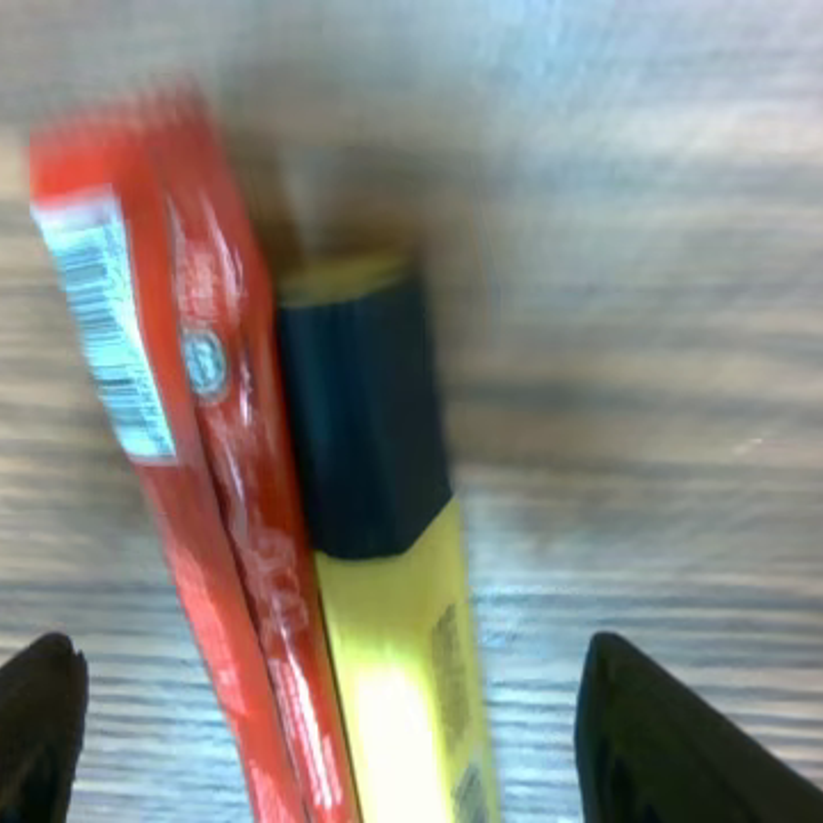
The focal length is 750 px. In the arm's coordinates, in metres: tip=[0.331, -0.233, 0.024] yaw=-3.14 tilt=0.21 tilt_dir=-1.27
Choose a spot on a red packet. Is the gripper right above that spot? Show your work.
Red packet: pixel (136, 202)
Spot straight below the gripper: (318, 676)
Offset right in the picture: about -0.020 m
Offset up in the picture: about 0.058 m
Picture right, in the arm's axes = (cos(yaw), sin(yaw)) = (cos(-3.14), sin(-3.14)) = (-1.000, -0.002)
Picture up, in the arm's axes = (-sin(yaw), cos(yaw)) = (0.002, -1.000)
Move = offset right * picture right + offset up * picture up = -0.020 * (-1.000, -0.002) + 0.058 * (0.002, -1.000) = (0.020, -0.058) m
Target = tip + move = (0.331, -0.233) + (0.020, -0.058) = (0.351, -0.291) m
Length of the move = sqrt(0.020^2 + (-0.058)^2) = 0.061 m
Lined up (within 0.02 m)? 0.061 >= 0.02, so no
